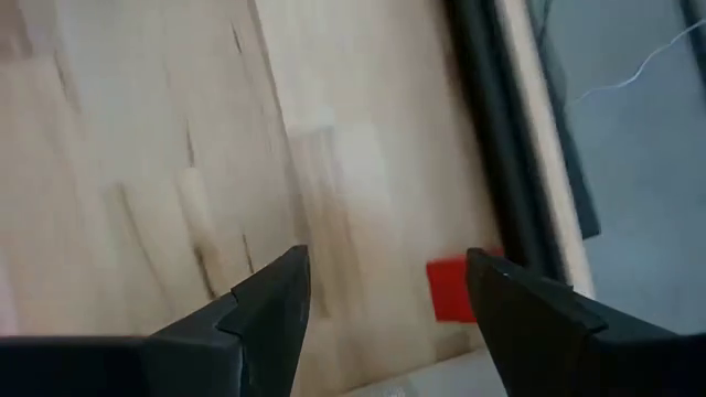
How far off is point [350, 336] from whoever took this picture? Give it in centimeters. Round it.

Approx. 18 cm

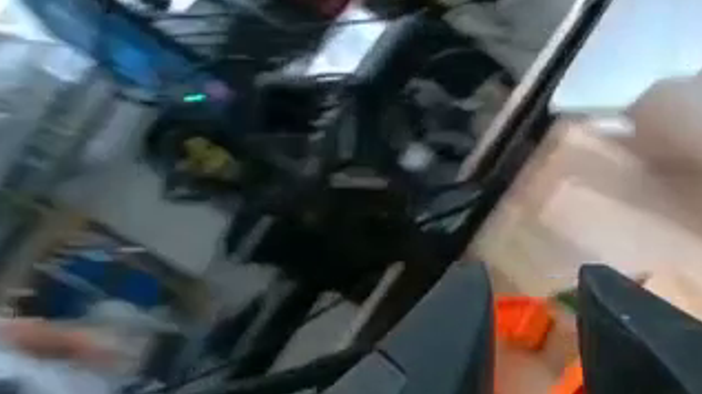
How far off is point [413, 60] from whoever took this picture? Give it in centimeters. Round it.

Approx. 118 cm

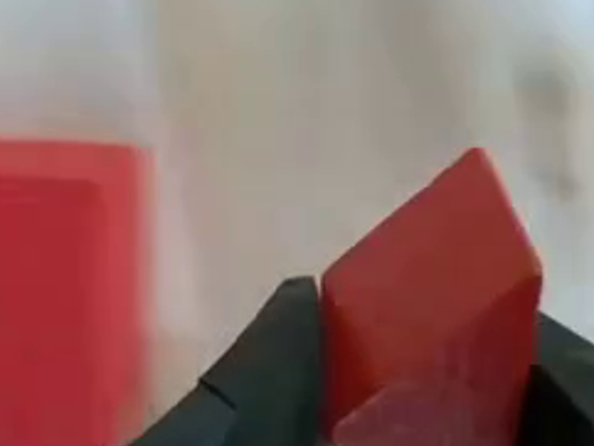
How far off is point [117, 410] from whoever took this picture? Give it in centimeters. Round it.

Approx. 18 cm

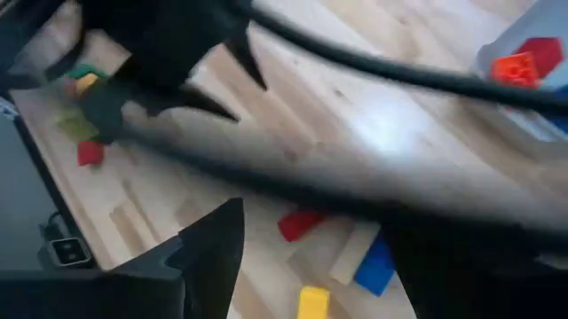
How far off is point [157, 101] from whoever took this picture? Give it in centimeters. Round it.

Approx. 21 cm

